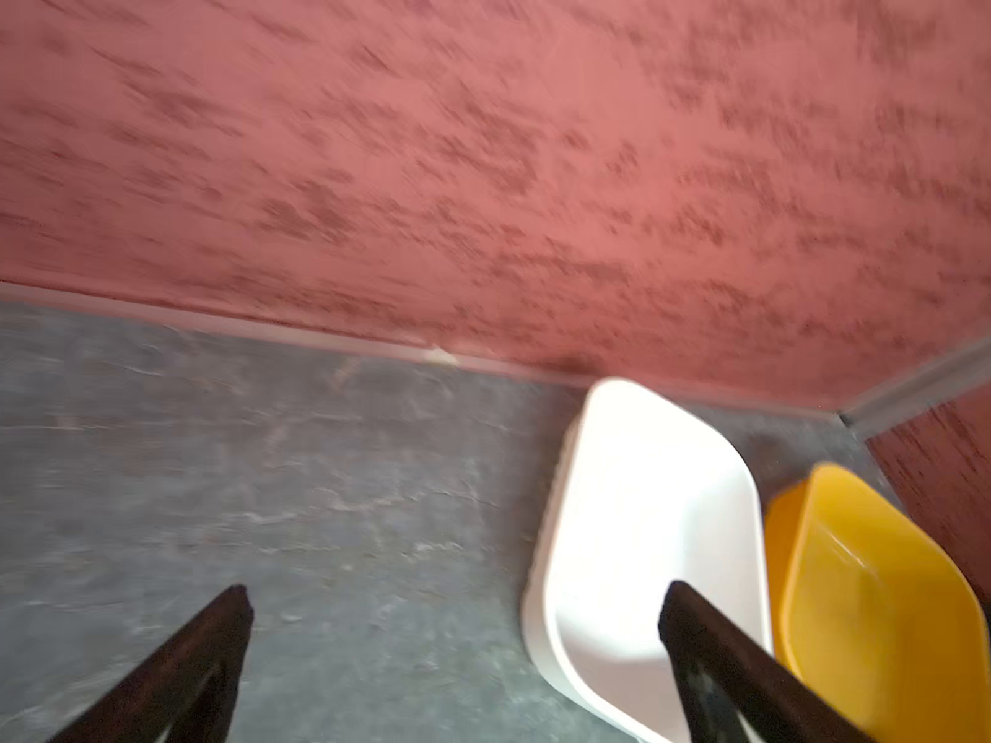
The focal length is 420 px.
L/R offset to the white container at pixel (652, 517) from the tips?
a. right 186 mm b. left 186 mm
Answer:
a
